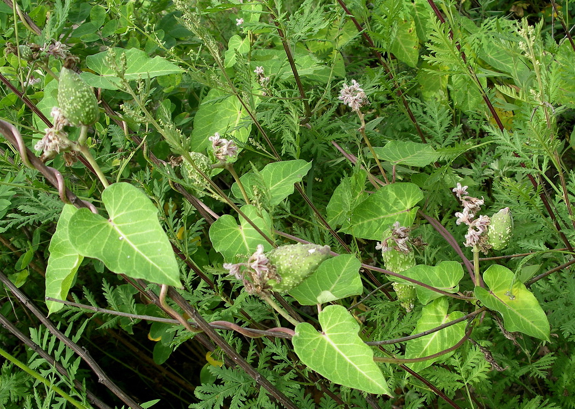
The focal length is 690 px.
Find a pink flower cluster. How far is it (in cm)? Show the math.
Pixel: (470, 219)
Endpoints: (461, 183), (480, 247)
Size in the image = sqrt((480 - 461)**2 + (247 - 183)**2) = 67 px
Real size ~ 5.5 cm
Distance from the camera = focal length * real size / size in the image = 690 * 5.5 / 67 = 56.6 cm
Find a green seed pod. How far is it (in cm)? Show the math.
Pixel: (295, 264)
Endpoints: (268, 282), (328, 246)
Size in the image = sqrt((328 - 268)**2 + (282 - 246)**2) = 70 px
Real size ~ 4.8 cm
Distance from the camera = focal length * real size / size in the image = 690 * 4.8 / 70 = 47.3 cm
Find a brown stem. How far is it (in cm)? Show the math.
Pixel: (429, 331)
Endpoints: (366, 343), (486, 310)
Size in the image = sqrt((486 - 366)**2 + (343 - 310)**2) = 124 px
Real size ~ 10.6 cm
Distance from the camera = focal length * real size / size in the image = 690 * 10.6 / 124 = 59.0 cm
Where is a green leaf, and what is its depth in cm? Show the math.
Pixel: (126, 237)
Endpoints: (79, 209), (179, 282)
Size in the image = sqrt((179 - 79)**2 + (282 - 209)**2) = 124 px
Real size ~ 8.1 cm
Distance from the camera = focal length * real size / size in the image = 690 * 8.1 / 124 = 45.1 cm
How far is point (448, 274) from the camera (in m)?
0.596
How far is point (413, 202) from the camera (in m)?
0.653
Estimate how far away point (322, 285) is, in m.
0.540
